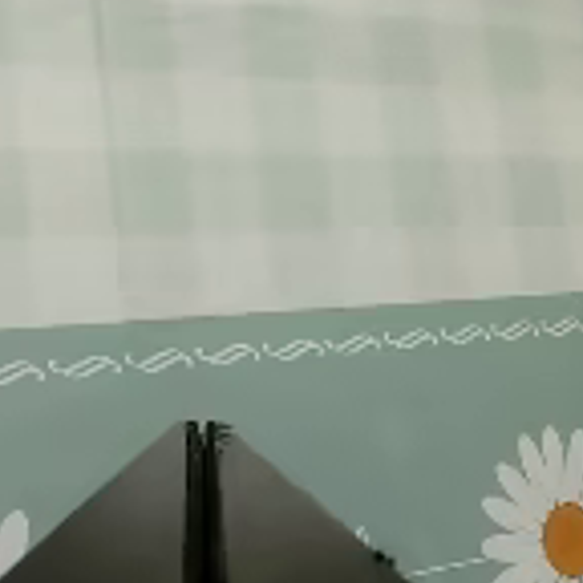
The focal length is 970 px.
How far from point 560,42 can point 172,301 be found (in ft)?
0.99

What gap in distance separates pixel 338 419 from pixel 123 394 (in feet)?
0.35

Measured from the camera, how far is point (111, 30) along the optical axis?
0.44 metres

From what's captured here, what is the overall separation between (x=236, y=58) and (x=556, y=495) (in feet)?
0.92

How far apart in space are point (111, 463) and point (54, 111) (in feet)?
0.51

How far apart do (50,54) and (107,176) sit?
5.9 cm

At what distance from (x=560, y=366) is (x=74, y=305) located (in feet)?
0.90

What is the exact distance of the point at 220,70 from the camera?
469 millimetres

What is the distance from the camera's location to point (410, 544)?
1.545 ft

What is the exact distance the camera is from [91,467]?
40.2 centimetres

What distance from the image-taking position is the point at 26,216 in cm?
40.8

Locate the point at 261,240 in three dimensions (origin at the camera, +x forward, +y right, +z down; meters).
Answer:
(0.463, -0.014, -0.024)

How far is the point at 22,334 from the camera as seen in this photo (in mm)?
398

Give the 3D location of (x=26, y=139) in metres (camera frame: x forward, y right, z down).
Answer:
(0.414, -0.114, -0.066)

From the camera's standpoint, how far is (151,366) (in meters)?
0.42

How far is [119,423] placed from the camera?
16.20 inches

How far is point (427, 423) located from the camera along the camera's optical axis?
0.49 m

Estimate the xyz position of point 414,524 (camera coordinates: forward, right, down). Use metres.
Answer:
(0.475, 0.060, 0.113)
